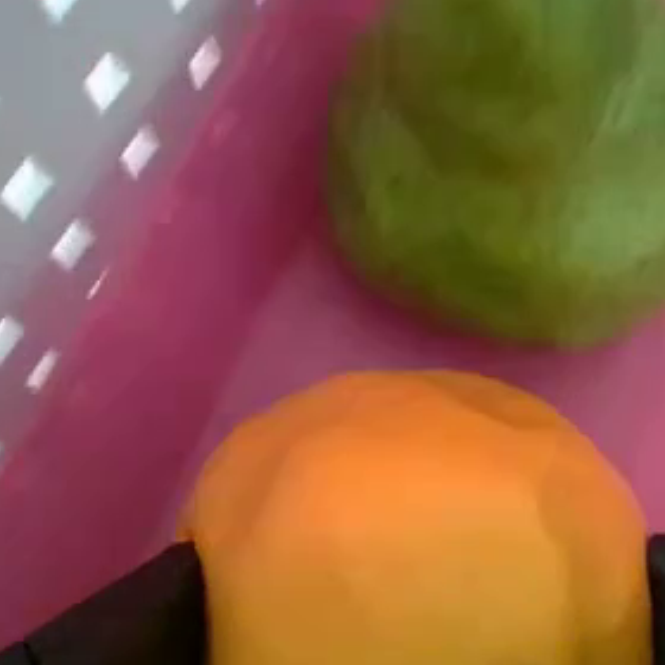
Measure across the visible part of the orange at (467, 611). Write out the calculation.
Real span ≈ 5.2 cm
Edges: (210, 611), (647, 611)
Apparent span = 647 - 210 = 437 px
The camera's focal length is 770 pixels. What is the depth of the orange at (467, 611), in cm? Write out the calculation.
Depth = focal length * real span / apparent span = 770 * 5.2 / 437 = 9.2 cm
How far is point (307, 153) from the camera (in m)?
0.174
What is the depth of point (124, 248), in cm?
13.9
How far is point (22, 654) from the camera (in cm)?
7.1
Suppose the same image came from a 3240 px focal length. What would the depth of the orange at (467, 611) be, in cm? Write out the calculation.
Depth = focal length * real span / apparent span = 3240 * 5.2 / 437 = 38.6 cm
